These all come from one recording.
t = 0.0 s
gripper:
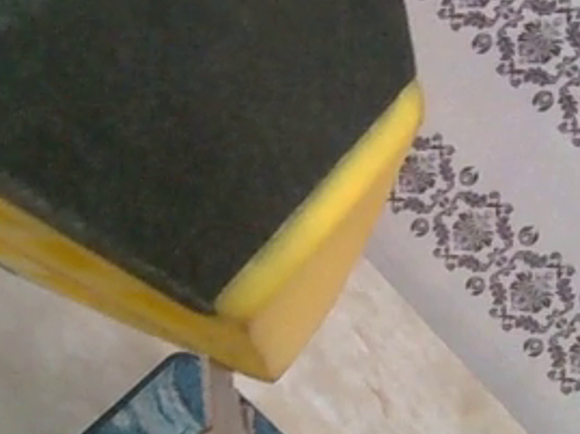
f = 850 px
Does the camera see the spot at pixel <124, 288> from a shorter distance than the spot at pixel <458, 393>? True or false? True.
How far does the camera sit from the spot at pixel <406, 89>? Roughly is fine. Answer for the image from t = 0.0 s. 9cm.
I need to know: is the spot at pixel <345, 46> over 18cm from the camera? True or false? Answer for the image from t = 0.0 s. False.
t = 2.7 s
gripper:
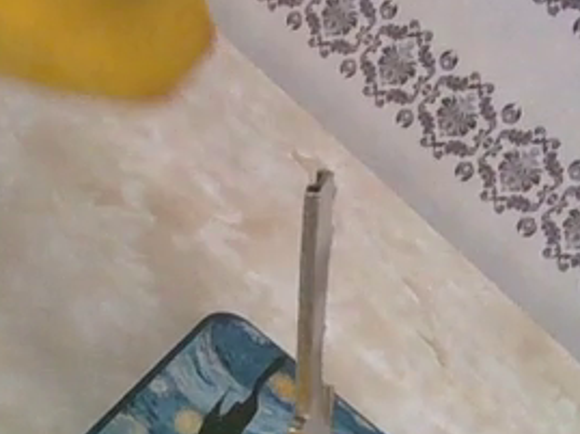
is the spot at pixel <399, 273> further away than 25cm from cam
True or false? True.
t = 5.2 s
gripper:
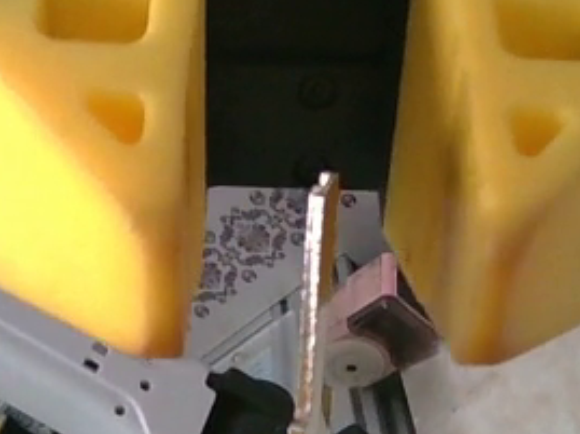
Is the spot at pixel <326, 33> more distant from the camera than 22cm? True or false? False.
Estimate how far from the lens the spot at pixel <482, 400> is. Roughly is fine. 55cm.
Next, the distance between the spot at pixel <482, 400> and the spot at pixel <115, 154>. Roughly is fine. 51cm.
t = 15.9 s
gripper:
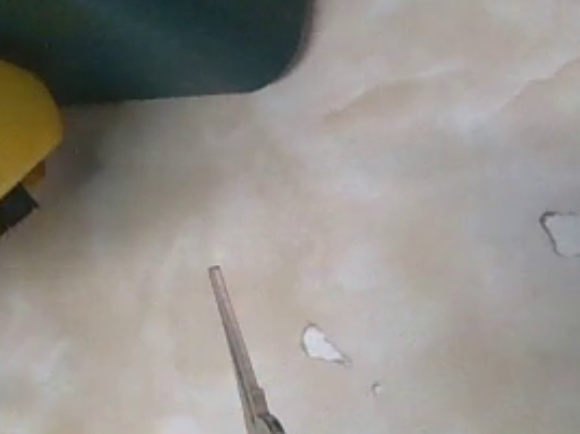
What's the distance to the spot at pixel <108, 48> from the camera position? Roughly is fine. 16cm.
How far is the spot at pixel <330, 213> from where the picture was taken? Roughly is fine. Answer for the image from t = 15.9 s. 16cm.
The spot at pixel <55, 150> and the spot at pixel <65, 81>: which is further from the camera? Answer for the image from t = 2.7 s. The spot at pixel <55, 150>.
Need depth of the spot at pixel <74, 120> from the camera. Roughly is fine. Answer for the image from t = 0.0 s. 6cm.
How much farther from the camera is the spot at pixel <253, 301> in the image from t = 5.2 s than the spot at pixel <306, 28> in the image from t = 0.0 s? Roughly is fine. 73cm.
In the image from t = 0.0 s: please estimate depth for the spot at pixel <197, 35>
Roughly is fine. 7cm.
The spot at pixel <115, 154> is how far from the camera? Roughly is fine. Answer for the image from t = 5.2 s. 7cm.
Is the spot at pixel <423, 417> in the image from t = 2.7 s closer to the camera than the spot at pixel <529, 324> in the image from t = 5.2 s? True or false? False.
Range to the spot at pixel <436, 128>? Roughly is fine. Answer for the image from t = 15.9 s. 15cm.
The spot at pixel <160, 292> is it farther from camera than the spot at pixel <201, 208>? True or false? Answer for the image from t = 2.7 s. False.
